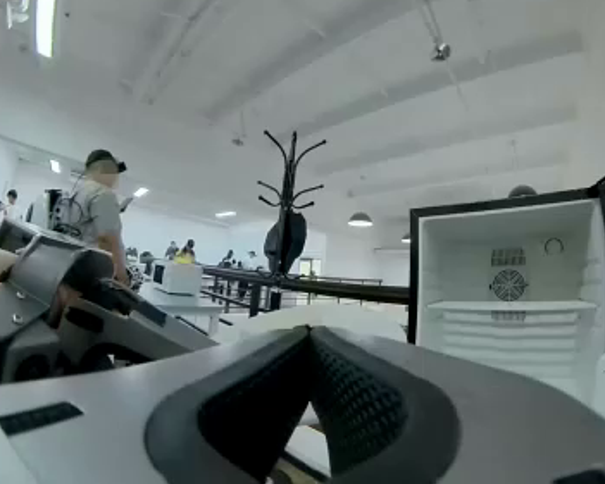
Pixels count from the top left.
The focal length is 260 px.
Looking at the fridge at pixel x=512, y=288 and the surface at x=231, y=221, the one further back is the surface at x=231, y=221.
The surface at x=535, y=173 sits 459 centimeters from the camera.
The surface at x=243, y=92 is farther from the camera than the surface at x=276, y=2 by 158 centimeters.
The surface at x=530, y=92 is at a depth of 283 centimeters.
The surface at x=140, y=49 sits 277 centimeters from the camera.
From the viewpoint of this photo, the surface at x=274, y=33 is 274 centimeters away.
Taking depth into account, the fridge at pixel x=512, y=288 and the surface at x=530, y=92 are 437 centimeters apart.
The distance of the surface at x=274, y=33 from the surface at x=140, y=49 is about 202 centimeters.
